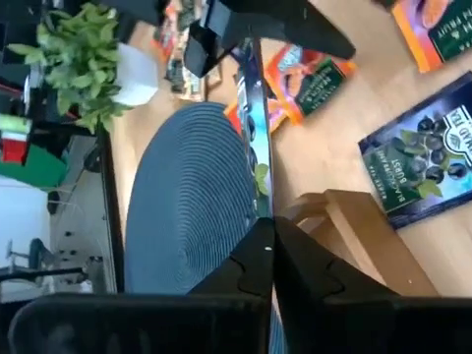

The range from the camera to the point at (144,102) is 0.510 metres.
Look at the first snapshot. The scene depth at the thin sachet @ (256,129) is 0.117 metres.
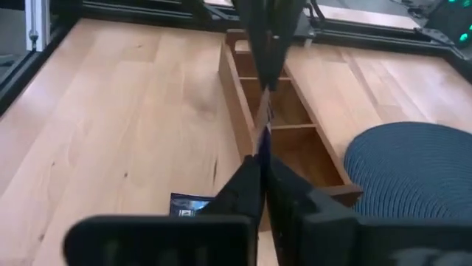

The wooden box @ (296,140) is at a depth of 0.258 metres.
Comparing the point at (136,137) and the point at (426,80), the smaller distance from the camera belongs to the point at (136,137).
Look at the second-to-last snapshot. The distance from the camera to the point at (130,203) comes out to 0.522 metres.
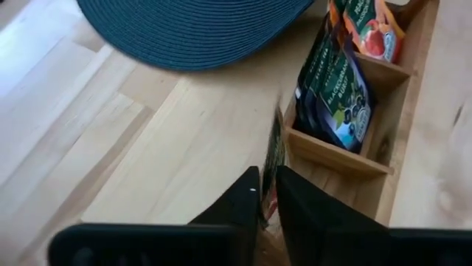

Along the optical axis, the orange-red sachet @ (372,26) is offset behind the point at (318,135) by 0.028 metres.
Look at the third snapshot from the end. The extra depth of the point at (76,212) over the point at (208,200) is 3.238 metres.
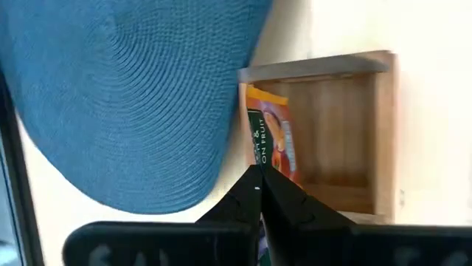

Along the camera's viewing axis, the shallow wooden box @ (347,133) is 0.159 metres out.
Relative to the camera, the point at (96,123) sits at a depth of 0.258 metres.
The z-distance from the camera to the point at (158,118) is 0.223 metres.
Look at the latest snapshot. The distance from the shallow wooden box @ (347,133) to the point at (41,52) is 0.339 metres.
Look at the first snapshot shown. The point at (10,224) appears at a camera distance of 3.716 metres.
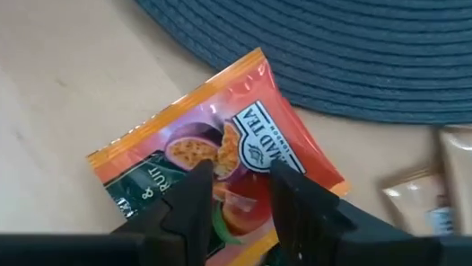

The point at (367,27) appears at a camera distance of 0.115 metres.
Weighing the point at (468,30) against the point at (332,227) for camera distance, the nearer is the point at (332,227).
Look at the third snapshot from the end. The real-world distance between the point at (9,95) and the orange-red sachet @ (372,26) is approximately 0.336 metres.
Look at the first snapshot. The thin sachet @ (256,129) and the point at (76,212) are 3.938 metres apart.
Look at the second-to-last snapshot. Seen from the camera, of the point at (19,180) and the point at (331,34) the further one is the point at (19,180).
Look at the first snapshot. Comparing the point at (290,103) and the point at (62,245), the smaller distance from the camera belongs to the point at (290,103).
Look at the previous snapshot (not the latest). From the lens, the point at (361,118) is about 0.154 metres away.
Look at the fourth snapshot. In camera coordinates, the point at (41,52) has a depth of 0.277 metres.
